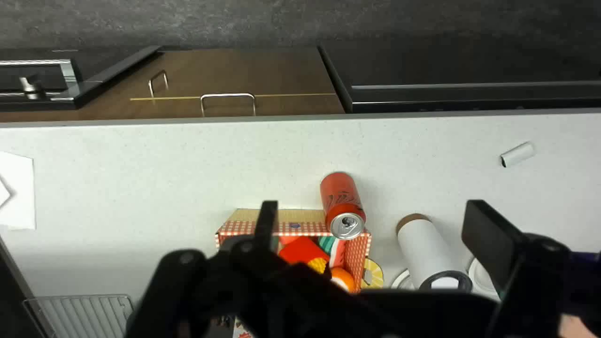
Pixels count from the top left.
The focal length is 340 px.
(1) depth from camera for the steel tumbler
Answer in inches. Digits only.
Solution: can't see any steel tumbler
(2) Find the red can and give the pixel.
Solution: (342, 202)
